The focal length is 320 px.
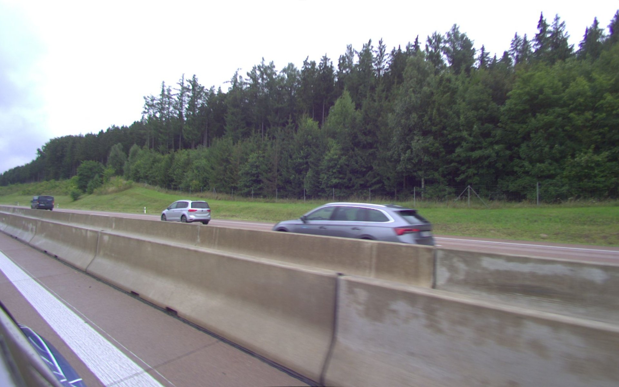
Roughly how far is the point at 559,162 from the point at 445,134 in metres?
10.4

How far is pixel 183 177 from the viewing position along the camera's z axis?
222 ft

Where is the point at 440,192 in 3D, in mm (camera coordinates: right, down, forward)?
(13807, 0, 32663)

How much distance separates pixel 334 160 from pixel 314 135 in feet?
25.8

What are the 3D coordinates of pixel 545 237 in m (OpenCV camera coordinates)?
(3.84, 0.70, 5.13)

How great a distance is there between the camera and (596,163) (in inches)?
976

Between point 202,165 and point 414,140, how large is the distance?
46750 millimetres

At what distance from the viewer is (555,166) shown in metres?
26.4

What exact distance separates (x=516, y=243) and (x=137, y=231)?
34.2ft

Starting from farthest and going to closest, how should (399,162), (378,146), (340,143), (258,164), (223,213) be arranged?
(258,164) > (340,143) > (378,146) > (399,162) > (223,213)

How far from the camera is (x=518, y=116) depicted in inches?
1116

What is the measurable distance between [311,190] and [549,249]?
38.0 m

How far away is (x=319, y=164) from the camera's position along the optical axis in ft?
143

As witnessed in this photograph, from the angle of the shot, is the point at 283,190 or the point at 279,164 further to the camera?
the point at 279,164

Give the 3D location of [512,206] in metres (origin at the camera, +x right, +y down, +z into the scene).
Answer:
(17.10, 1.10, 26.47)

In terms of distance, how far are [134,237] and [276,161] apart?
4106 cm

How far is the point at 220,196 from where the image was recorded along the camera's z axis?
57526mm

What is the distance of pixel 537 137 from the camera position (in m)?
30.2

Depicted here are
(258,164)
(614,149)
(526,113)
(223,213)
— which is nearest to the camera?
(223,213)

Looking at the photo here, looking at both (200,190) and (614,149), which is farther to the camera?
(200,190)

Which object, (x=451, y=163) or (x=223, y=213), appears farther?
(x=451, y=163)

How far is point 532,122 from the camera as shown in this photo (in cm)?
2695

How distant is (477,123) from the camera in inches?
1183
